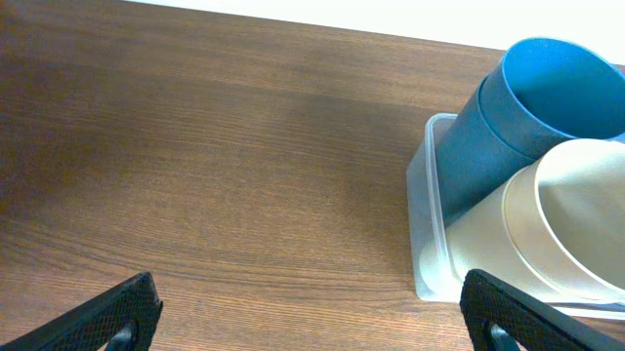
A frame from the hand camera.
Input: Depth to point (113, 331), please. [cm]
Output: About 7.5 cm.
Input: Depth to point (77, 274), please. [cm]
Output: About 32.3 cm.
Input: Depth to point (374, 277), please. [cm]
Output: About 34.5 cm.
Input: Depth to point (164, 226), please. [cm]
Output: About 35.2 cm.
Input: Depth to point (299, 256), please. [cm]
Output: About 34.8 cm.
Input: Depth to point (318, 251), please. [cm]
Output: About 35.3 cm.
